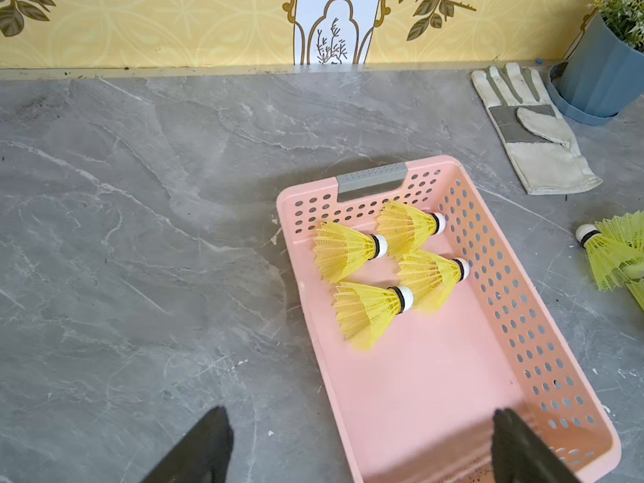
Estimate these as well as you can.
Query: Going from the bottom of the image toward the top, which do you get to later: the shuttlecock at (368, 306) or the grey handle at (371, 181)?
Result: the grey handle
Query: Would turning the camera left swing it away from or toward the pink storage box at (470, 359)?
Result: away from
